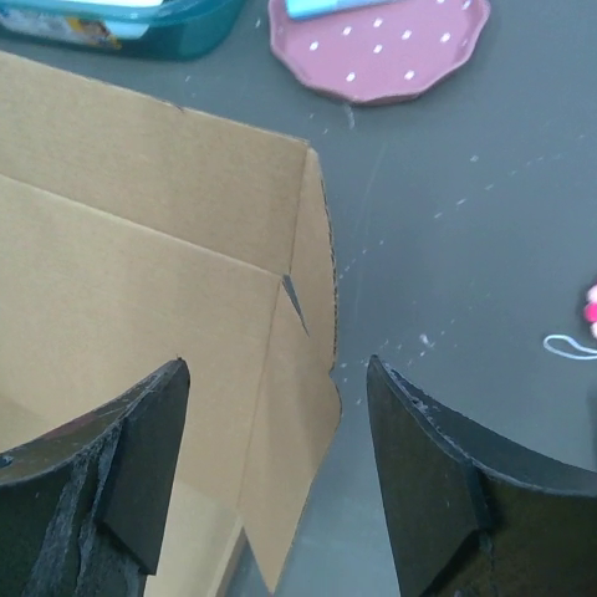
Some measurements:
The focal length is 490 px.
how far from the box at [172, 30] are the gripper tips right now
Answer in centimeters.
39.3 centimeters
